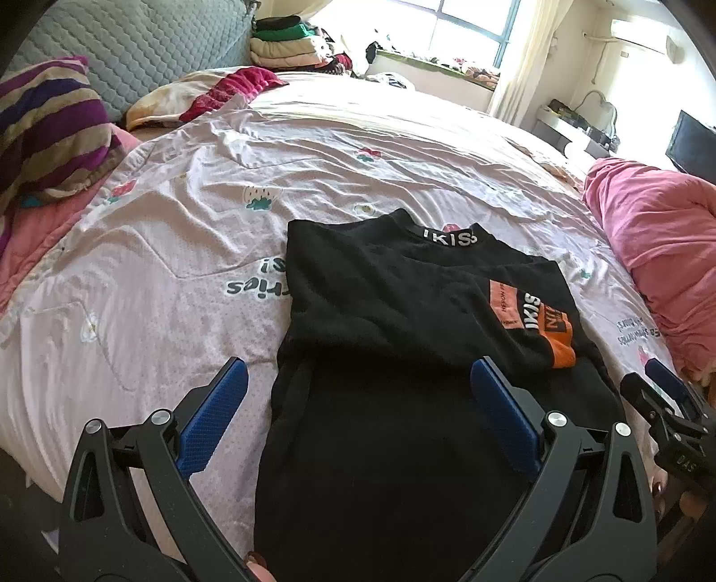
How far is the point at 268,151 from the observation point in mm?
462

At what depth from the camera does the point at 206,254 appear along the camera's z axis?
10.90 inches

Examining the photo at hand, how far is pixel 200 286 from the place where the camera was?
246 millimetres

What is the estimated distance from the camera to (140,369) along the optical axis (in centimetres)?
17.1

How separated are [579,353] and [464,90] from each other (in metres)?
2.934

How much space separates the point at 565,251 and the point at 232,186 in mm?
587

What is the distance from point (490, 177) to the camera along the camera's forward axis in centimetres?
58.2

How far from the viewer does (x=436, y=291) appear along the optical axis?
10.98 inches

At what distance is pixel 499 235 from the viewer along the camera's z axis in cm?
42.0

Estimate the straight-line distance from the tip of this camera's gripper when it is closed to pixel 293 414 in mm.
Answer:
77

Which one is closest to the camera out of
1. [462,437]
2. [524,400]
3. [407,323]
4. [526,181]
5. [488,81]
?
[524,400]

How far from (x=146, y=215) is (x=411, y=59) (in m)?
2.813

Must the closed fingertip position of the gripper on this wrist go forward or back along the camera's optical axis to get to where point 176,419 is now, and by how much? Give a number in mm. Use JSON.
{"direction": "back", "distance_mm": 66}

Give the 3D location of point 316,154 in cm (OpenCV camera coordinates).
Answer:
(-7.7, -24.5, 47.0)

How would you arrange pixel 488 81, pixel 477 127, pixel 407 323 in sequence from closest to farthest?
1. pixel 407 323
2. pixel 477 127
3. pixel 488 81

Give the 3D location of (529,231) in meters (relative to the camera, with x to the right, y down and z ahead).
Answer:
(0.325, -0.103, 0.441)

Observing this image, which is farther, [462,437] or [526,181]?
[526,181]

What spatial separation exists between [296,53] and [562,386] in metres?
1.963

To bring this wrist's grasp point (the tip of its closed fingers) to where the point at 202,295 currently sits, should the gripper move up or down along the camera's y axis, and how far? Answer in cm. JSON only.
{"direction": "up", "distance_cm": 2.5}

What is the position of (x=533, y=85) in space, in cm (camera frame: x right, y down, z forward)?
(181.4, -206.3, 182.7)

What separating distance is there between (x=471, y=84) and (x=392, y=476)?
3137mm

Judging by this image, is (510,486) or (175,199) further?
(175,199)

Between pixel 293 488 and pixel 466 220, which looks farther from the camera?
pixel 466 220

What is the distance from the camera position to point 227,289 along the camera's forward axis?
0.818 ft

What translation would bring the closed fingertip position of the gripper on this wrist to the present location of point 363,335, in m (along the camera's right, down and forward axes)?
(0.005, 0.004, 0.079)

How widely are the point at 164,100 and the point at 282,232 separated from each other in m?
0.692

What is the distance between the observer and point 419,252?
32.9cm
